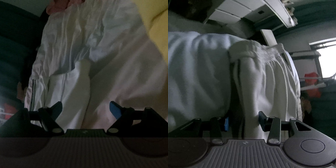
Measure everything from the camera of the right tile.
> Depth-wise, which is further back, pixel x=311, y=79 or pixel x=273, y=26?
Pixel x=273, y=26.
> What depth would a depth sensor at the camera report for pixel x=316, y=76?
Approx. 1.13 m.
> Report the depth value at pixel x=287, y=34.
Approx. 1.55 m.
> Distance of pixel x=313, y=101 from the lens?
Approx. 1.38 m.
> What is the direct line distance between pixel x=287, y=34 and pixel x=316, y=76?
Approx. 0.94 m.
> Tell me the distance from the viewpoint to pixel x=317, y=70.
Approx. 1.43 m.
